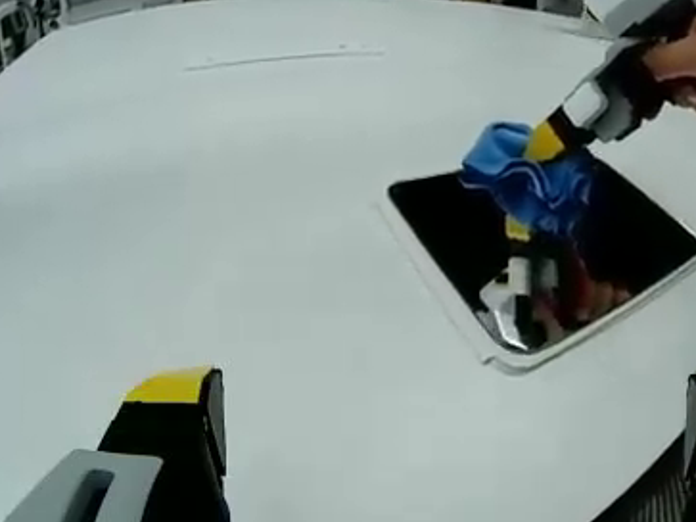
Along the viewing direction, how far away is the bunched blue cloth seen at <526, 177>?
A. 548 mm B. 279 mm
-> B. 279 mm
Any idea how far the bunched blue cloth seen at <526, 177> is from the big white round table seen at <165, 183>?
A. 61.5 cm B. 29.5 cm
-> B. 29.5 cm
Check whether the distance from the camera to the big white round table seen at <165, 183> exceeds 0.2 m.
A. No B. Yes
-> B. Yes
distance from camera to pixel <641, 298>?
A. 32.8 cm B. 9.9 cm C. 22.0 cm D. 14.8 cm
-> C. 22.0 cm
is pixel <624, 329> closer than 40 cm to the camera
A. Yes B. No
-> A. Yes
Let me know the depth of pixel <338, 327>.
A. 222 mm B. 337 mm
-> A. 222 mm
